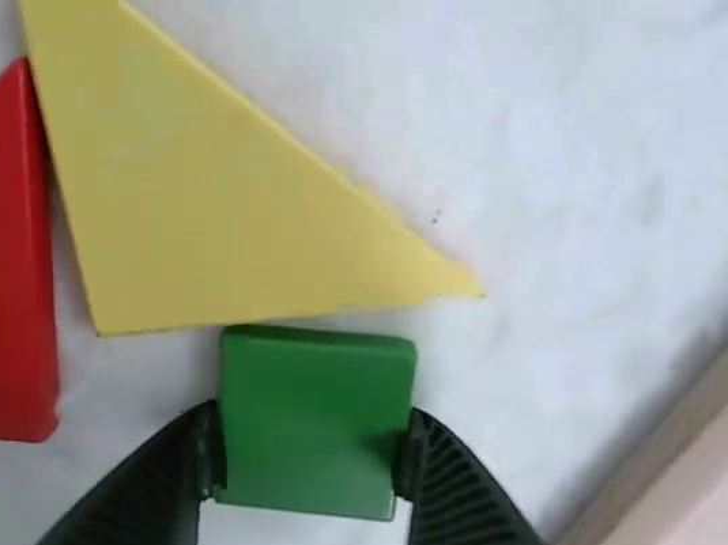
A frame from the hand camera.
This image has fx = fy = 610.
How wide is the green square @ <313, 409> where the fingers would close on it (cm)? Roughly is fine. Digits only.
4
